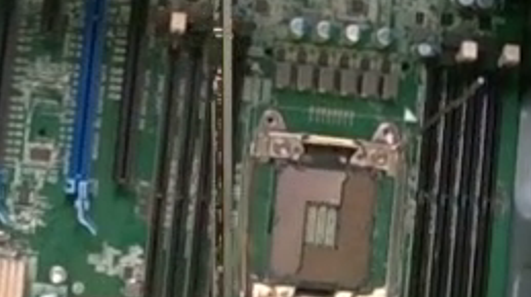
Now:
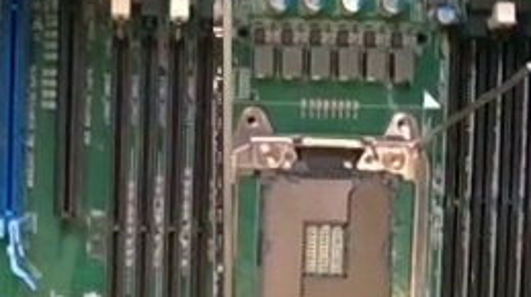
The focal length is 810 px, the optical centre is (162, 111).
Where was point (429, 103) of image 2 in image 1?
[408, 117]
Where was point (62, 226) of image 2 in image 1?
[117, 191]
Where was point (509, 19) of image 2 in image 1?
[472, 55]
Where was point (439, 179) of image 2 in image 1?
[414, 177]
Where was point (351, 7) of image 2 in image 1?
[353, 38]
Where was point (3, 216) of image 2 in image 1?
[73, 178]
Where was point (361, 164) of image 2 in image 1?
[354, 160]
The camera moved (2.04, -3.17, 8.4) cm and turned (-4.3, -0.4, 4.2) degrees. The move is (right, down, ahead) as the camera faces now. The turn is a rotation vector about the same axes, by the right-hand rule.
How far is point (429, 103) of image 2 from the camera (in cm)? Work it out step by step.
In image 1: (408, 117)
Lens distortion: small
Without the rotation = (408, 117) rotated by (4.3, 0.4, -4.2) degrees = (413, 38)
Shift in y = 38 - 103 = -65 px
Pixels from centre = 38 - 111 = -73 px
Depth = (focal length * move down - pixels from centre * move ahead) / shift = (810 * (-3.17) - (-73) * 8.4) / (-65) = (-2567.7 - (-613.2)) / (-65) = -1954.5 / (-65) = 30.1 cm
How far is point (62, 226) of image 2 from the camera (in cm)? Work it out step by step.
In image 1: (117, 191)
Lens distortion: small
Without the rotation = (117, 191) rotated by (4.3, 0.4, -4.2) degrees = (127, 133)
Shift in y = 133 - 226 = -93 px
Pixels from centre = 133 - 111 = 22 px
Depth = (focal length * move down - pixels from centre * move ahead) / shift = (810 * (-3.17) - 22 * 8.4) / (-93) = (-2567.7 - 184.8) / (-93) = -2752.5 / (-93) = 29.6 cm
